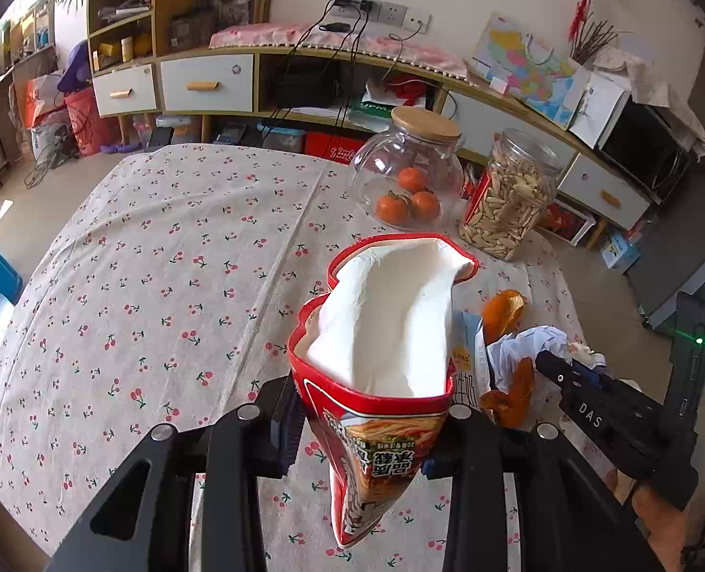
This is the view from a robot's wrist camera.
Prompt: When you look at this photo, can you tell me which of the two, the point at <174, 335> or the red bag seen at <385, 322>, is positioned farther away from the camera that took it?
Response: the point at <174, 335>

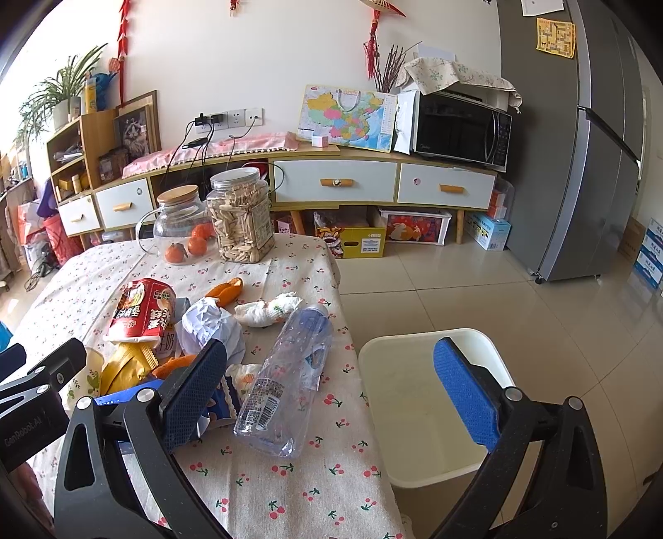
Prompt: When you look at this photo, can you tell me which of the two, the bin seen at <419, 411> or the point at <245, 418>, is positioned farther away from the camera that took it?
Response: the bin seen at <419, 411>

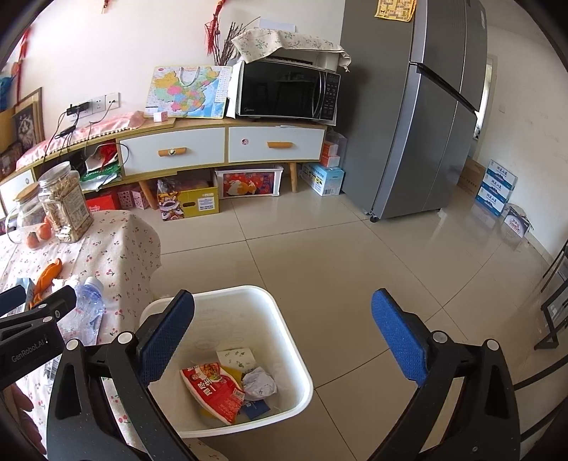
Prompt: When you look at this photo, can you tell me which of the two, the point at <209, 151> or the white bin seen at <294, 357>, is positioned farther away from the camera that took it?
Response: the point at <209, 151>

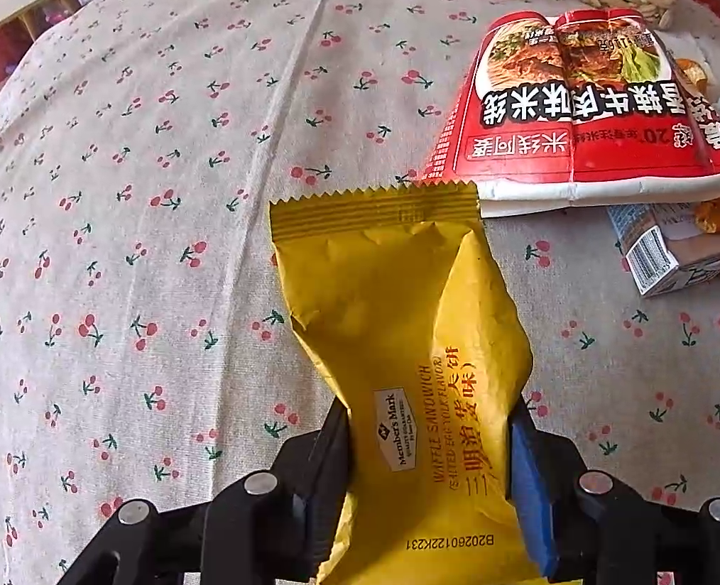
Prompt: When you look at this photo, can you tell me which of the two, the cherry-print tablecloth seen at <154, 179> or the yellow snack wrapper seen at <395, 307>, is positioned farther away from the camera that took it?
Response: the cherry-print tablecloth

